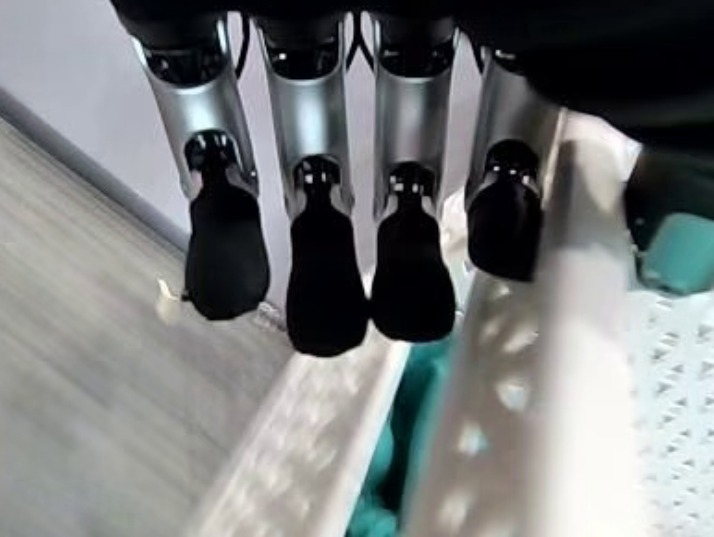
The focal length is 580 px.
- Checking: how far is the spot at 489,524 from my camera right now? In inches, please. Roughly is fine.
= 3
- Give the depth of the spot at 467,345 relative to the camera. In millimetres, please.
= 106
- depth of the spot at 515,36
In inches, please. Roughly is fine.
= 3
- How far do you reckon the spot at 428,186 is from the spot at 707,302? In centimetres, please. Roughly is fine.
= 14
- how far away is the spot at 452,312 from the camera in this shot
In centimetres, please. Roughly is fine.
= 11
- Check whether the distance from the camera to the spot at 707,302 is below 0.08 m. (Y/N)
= N
